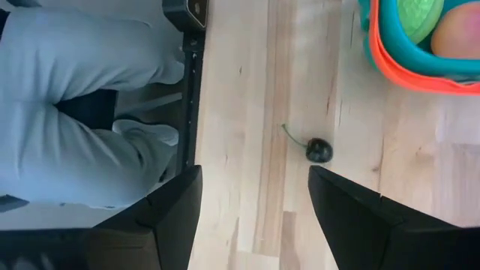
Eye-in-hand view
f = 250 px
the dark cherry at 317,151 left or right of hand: Right
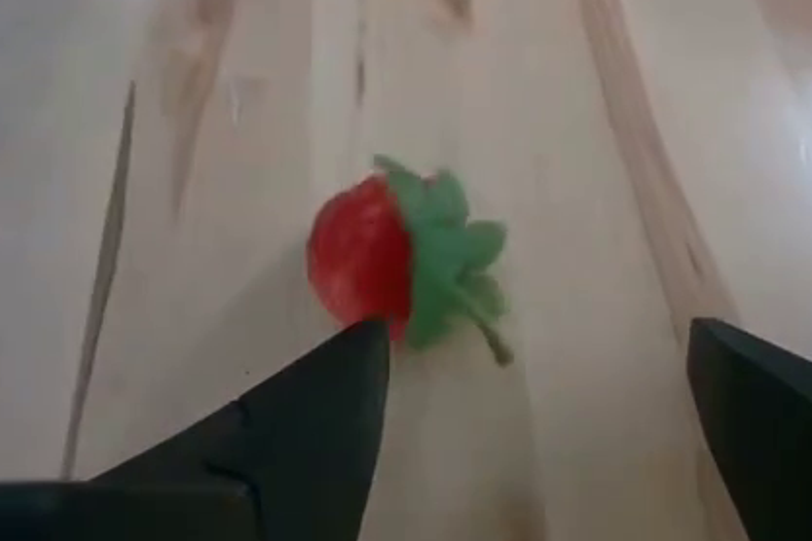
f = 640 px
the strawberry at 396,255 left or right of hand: Left
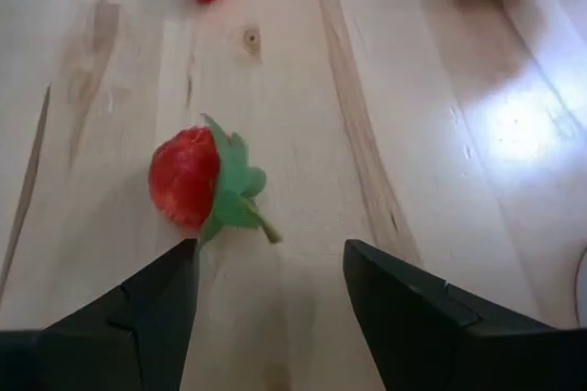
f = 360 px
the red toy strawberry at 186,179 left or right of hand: Left
